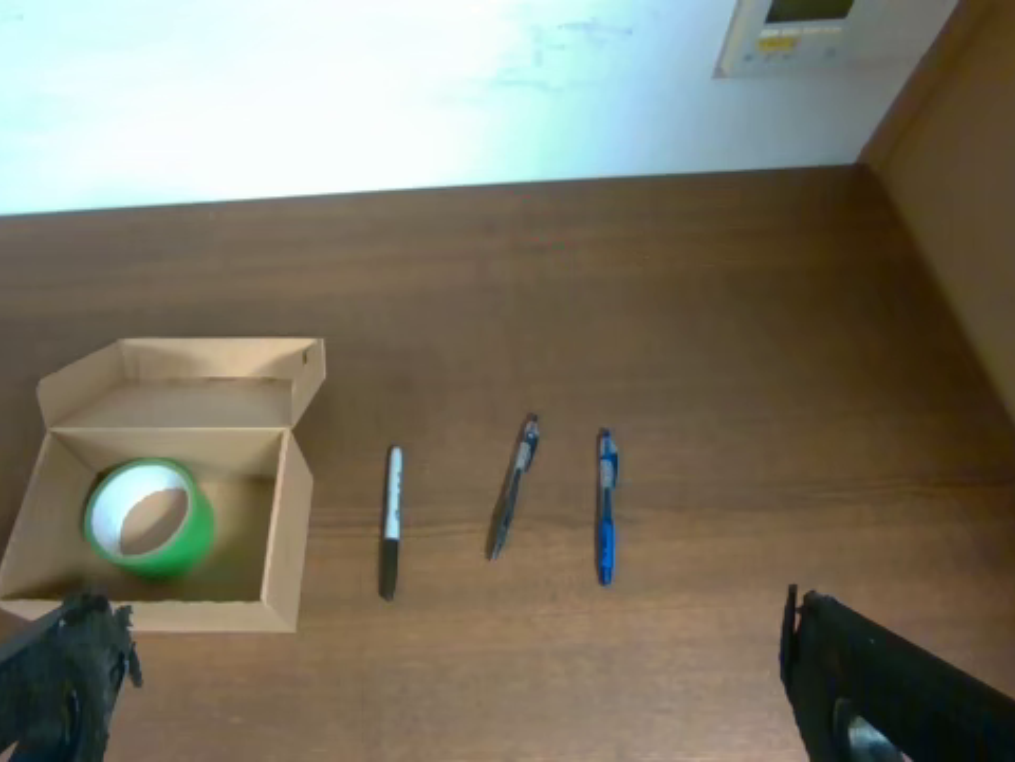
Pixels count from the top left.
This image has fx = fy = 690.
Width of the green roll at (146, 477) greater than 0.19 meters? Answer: No.
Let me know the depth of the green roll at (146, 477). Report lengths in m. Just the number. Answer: 0.582
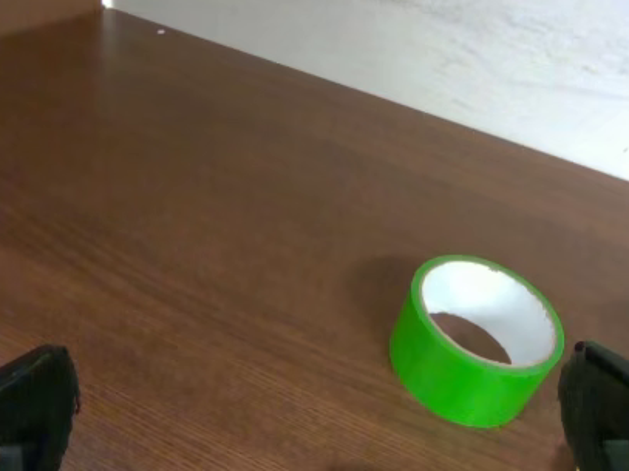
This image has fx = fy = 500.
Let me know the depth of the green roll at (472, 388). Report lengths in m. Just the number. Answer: 0.261
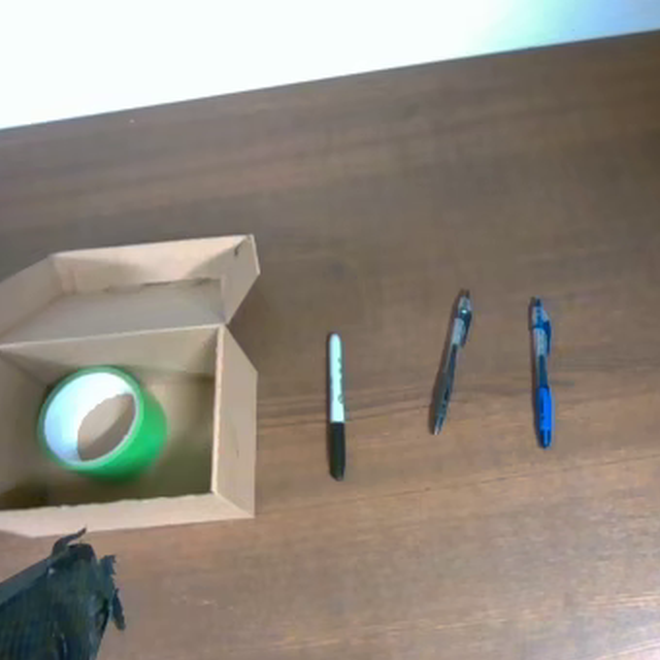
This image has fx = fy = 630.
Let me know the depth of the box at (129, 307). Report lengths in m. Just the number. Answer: 0.545
